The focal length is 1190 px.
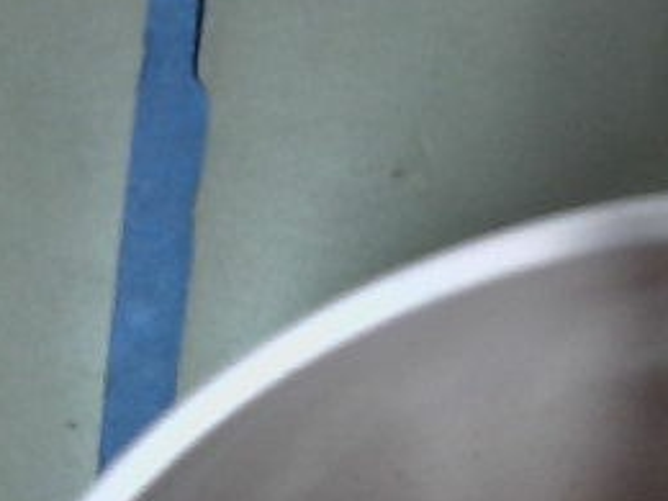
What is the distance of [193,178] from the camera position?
0.166 metres

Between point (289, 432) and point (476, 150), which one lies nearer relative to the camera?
point (289, 432)

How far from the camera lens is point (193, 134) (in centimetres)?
16.6

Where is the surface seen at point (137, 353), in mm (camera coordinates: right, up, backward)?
(-27, -14, -169)

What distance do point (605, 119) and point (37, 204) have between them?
0.255 feet

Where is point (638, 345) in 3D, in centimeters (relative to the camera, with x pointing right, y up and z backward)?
(3.8, -1.2, -14.6)

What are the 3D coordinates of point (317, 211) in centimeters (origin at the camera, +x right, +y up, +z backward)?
(-0.2, 0.5, -16.4)

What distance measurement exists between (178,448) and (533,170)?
0.065 m

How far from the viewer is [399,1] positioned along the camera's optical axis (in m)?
0.161

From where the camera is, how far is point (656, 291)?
140 millimetres

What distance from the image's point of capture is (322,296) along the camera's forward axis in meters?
0.165

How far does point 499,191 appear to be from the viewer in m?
0.161

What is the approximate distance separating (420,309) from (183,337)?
0.157 ft

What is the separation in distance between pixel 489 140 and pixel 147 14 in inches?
1.89

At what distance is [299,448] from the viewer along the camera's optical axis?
0.471 ft

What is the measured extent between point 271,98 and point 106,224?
2.8cm

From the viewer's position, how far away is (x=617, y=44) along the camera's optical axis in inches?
6.19

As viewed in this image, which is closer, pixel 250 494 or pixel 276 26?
pixel 250 494

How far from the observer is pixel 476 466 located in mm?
153

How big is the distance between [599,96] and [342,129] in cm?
3.4
